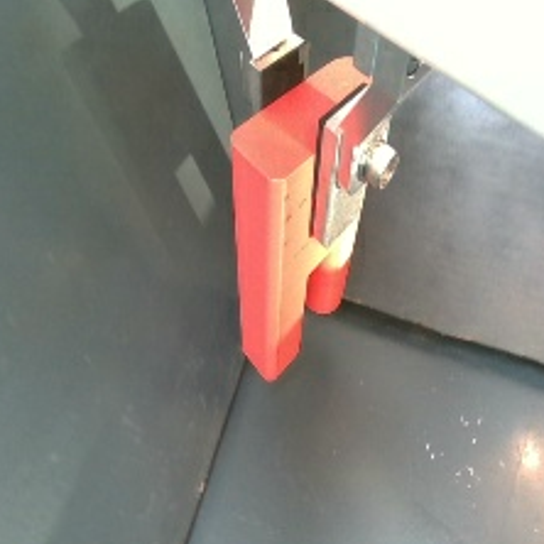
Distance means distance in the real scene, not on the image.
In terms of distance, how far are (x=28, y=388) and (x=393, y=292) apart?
19.0 centimetres

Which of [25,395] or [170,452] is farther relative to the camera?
[170,452]

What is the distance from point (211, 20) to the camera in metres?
0.253

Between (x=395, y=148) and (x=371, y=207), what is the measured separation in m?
0.029

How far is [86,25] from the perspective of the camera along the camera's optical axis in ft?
0.636

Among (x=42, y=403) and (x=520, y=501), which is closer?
(x=42, y=403)

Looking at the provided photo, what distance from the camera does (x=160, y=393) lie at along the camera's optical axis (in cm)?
18.9

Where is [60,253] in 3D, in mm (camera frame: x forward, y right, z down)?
(169, -93, -6)

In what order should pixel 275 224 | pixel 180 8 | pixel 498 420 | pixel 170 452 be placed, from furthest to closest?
pixel 180 8 → pixel 498 420 → pixel 170 452 → pixel 275 224

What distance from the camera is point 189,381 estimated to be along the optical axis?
0.657 ft

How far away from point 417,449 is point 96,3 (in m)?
0.246

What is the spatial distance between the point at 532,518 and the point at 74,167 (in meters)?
0.256

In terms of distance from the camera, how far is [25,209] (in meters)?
0.163

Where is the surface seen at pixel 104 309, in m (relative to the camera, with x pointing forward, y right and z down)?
(0.177, -0.077, 0.013)

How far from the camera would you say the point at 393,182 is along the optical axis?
0.226 meters

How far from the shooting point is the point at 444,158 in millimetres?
217

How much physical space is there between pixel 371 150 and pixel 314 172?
0.022 m

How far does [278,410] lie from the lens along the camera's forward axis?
22.1cm

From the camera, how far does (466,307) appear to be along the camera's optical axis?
0.220 m

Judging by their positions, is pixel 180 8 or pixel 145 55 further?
pixel 180 8

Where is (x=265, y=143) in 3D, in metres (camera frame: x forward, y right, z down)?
(0.127, -0.002, -0.032)

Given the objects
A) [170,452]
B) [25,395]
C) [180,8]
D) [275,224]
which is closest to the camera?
[275,224]

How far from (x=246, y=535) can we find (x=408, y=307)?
0.433ft
